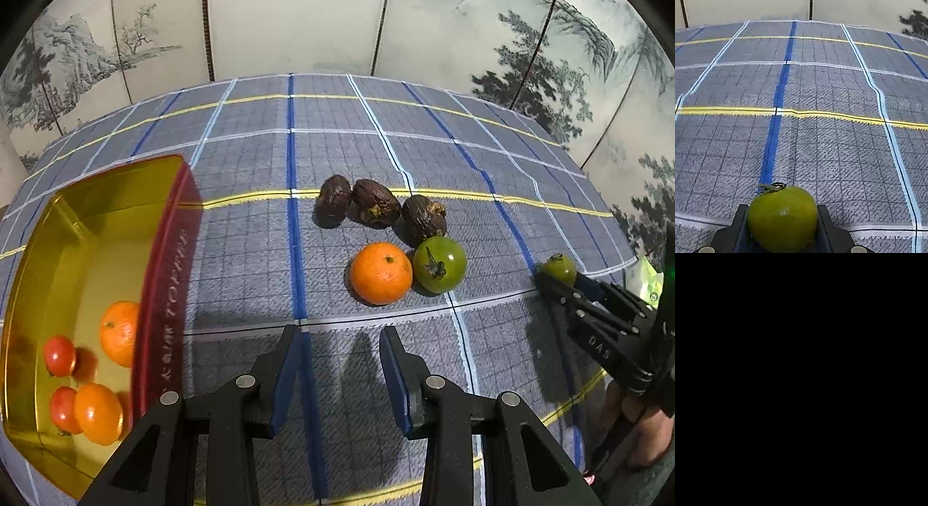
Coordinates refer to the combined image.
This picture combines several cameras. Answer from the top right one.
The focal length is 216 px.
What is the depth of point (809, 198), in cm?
10.5
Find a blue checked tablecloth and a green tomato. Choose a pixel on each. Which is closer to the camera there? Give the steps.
Blue checked tablecloth: pixel (818, 135), depth ~ 17.3 cm
Green tomato: pixel (782, 220), depth ~ 9.6 cm
Depths: 9.6 < 17.3
Closer to the camera: green tomato
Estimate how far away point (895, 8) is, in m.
0.52
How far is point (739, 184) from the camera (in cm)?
14.5
